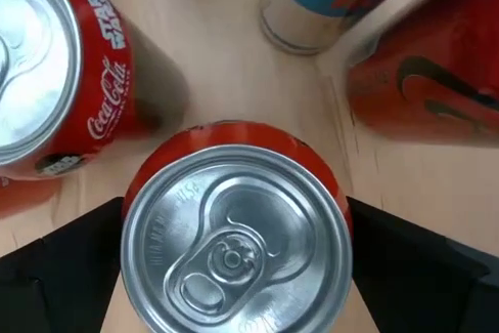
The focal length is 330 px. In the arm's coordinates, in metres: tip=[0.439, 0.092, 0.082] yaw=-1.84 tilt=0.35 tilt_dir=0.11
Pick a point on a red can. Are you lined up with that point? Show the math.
Red can: pixel (235, 241)
Going straight down, the gripper lands at: (235, 207)
Offset right in the picture ≈ 0.001 m
Offset up in the picture ≈ -0.002 m
Picture right, in the arm's axes = (cos(yaw), sin(yaw)) = (cos(-1.84), sin(-1.84)) = (-0.266, -0.964)
Picture up, in the arm's axes = (-sin(yaw), cos(yaw)) = (0.964, -0.266)
Move = offset right · picture right + offset up · picture up = 0.001 · (-0.266, -0.964) + (-0.002) · (0.964, -0.266) = (-0.002, 0.000) m
Goal = tip + move = (0.439, 0.092) + (-0.002, 0.000) = (0.437, 0.092) m
Distance to move = √((-0.002)² + 0.000²) = 0.002 m
Lined up (within 0.02 m)? 0.002 < 0.02, so yes
